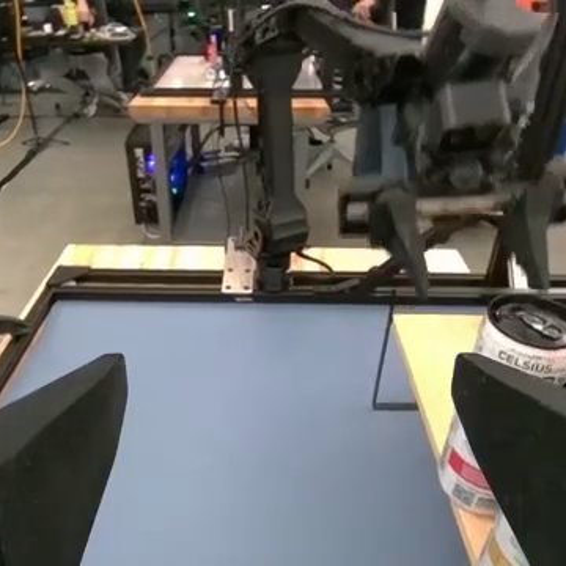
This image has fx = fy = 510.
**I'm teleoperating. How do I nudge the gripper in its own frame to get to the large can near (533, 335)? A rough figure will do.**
Move 16 centimetres to the right, 7 centimetres down and 18 centimetres forward.

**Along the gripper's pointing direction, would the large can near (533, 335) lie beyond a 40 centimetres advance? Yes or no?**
no

